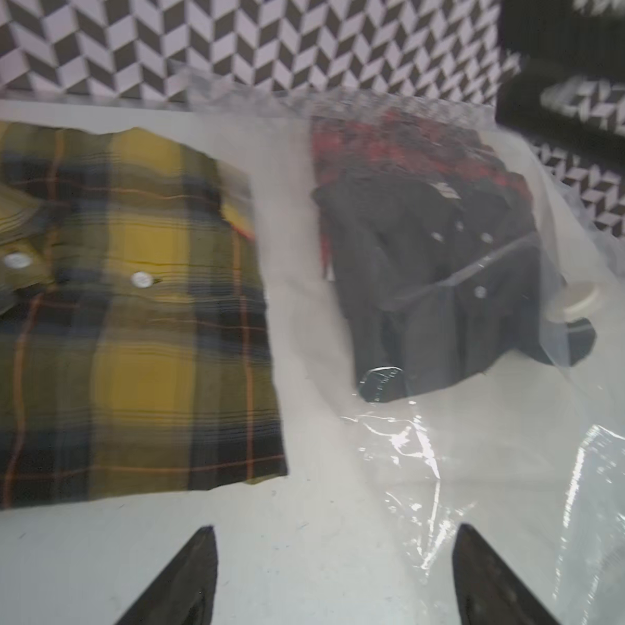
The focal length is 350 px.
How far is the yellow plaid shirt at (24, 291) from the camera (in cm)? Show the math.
Physical size ~ 29.2 cm
Opposite edges: (8, 121), (46, 505)
Apparent size = sqrt((46 - 8)**2 + (505 - 121)**2) = 386 px
Depth = focal length * physical size / apparent size = 350 * 29.2 / 386 = 26.5 cm
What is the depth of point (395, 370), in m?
0.328
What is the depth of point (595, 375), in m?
0.453
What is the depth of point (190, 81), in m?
0.408
